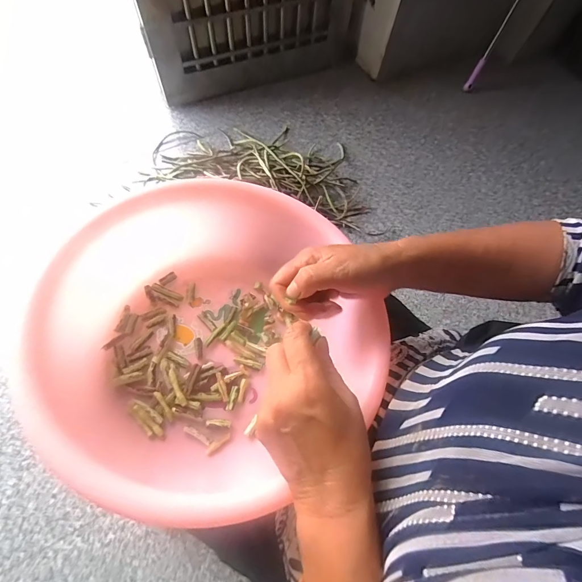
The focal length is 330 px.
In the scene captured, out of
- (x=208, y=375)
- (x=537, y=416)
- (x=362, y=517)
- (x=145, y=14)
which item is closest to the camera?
(x=537, y=416)

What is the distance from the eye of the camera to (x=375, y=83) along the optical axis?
1.20m

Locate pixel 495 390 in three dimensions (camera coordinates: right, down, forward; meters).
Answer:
(0.119, 0.058, 0.193)

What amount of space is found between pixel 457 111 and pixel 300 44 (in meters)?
0.58

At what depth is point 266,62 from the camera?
1034 mm

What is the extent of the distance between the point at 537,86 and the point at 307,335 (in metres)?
1.54

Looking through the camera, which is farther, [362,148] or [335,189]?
[362,148]

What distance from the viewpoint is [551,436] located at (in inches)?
6.21

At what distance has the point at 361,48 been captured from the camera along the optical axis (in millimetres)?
1141

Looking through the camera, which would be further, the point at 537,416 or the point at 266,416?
the point at 266,416

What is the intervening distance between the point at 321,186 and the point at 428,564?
85.9 centimetres

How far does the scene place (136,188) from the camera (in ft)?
2.93

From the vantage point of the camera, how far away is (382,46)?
3.603 ft

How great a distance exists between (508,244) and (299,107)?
3.210 ft

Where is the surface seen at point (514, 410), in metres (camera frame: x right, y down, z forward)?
(0.119, 0.064, 0.177)

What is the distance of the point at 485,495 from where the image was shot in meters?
0.16

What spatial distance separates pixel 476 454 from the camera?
17.7 cm

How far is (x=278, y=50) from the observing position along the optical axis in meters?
1.06

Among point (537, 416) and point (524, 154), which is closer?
point (537, 416)

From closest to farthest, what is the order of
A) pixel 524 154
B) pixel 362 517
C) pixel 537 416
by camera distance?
1. pixel 537 416
2. pixel 362 517
3. pixel 524 154

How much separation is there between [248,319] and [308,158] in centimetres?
71.7

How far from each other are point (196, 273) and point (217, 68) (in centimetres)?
88.3

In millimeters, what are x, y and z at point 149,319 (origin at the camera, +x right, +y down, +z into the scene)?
(-164, 33, 384)
